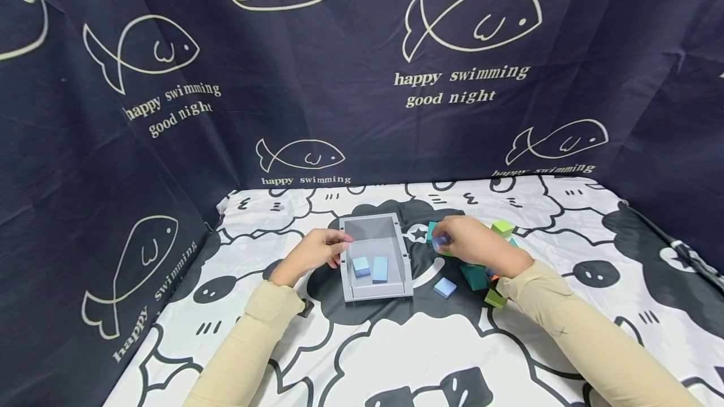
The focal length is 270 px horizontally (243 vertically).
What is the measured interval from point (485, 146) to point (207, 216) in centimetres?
73.7

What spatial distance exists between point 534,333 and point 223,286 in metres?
0.572

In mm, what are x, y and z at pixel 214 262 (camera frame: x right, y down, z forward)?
(-316, 149, 595)

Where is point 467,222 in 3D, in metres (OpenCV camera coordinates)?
(0.178, 0.034, 0.424)

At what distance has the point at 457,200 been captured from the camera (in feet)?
2.239

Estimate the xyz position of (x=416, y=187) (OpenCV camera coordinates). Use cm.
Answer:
(16.7, -4.8, 73.8)

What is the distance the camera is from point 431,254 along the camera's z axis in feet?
1.840

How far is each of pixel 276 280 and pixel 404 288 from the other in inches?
8.62

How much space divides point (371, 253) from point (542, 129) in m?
0.498

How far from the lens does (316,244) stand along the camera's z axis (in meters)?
0.450

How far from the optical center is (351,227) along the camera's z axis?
0.577m

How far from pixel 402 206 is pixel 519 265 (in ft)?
1.173

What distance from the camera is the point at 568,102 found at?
22.19 inches

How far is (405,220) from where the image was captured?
646 millimetres

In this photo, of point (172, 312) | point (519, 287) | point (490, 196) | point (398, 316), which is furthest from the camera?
point (490, 196)

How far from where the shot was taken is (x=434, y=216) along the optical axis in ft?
2.110

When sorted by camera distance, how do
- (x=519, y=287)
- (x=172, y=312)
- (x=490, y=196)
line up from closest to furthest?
(x=519, y=287) → (x=172, y=312) → (x=490, y=196)

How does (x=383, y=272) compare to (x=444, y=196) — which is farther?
(x=444, y=196)

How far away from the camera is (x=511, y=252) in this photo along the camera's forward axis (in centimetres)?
37.5

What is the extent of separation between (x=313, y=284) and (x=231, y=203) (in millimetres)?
400

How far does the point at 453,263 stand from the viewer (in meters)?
0.535

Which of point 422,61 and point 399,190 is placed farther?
point 399,190

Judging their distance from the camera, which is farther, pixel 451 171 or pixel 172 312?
pixel 451 171
